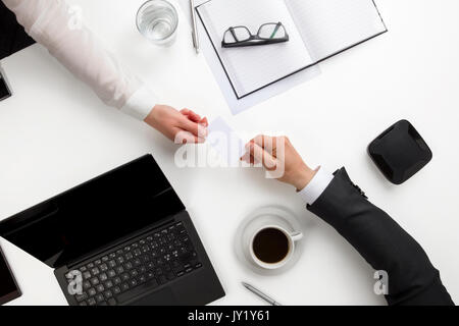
Width across the white coffee cup, please. No need to be exact. Spell it out. Answer: Nine centimetres
width of the coffee saucer? No need to be exact. Spell it out. Answer: Fifteen centimetres
Give me the width of the silver pen seen at (260, 294), please. No need to be exact. Spell it out. Answer: One centimetre
Estimate which is larger: the black eyeglasses or the laptop keyboard. Answer: The laptop keyboard
What distance separates the black suit jacket sleeve seen at (380, 243) from the camera? No need to be exact. Spell it out. Answer: One hundred twenty-nine centimetres
